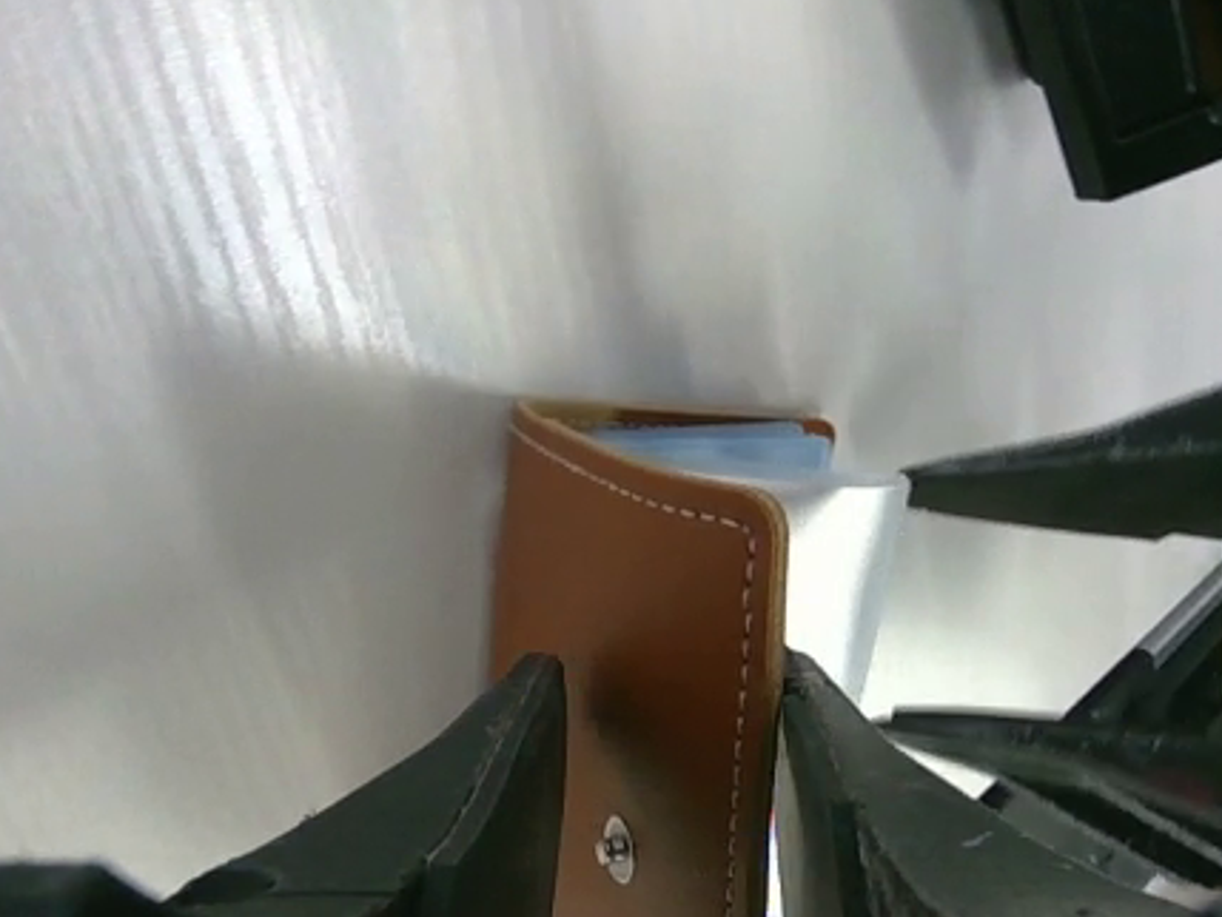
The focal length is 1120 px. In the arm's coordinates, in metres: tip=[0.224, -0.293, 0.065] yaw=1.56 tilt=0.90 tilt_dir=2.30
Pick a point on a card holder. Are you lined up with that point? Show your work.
Card holder: pixel (639, 570)
Going straight down, the gripper lands at: (665, 680)
Offset right in the image: about 0.000 m
Offset up in the image: about 0.014 m
Image right, in the arm's axes = (cos(yaw), sin(yaw)) = (cos(1.56), sin(1.56)) = (0.011, 1.000)
Image up, in the arm's axes = (-sin(yaw), cos(yaw)) = (-1.000, 0.011)
Move = offset right * image right + offset up * image up = 0.000 * (0.011, 1.000) + 0.014 * (-1.000, 0.011) = (-0.014, 0.000) m
Goal = tip + move = (0.224, -0.293) + (-0.014, 0.000) = (0.210, -0.293) m
Length of the move = sqrt((-0.014)^2 + 0.000^2) = 0.014 m
Lined up (within 0.02 m)? 0.014 < 0.02, so yes
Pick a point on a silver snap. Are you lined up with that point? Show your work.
Silver snap: pixel (616, 850)
Going straight down, the gripper lands at: (665, 680)
Offset right in the image: about -0.006 m
Offset up in the image: about -0.026 m
Image right, in the arm's axes = (cos(yaw), sin(yaw)) = (cos(1.56), sin(1.56)) = (0.011, 1.000)
Image up, in the arm's axes = (-sin(yaw), cos(yaw)) = (-1.000, 0.011)
Move = offset right * image right + offset up * image up = -0.006 * (0.011, 1.000) + (-0.026) * (-1.000, 0.011) = (0.026, -0.006) m
Goal = tip + move = (0.224, -0.293) + (0.026, -0.006) = (0.250, -0.299) m
Length of the move = sqrt(0.026^2 + (-0.006)^2) = 0.027 m
Lined up (within 0.02 m)? 0.027 >= 0.02, so no
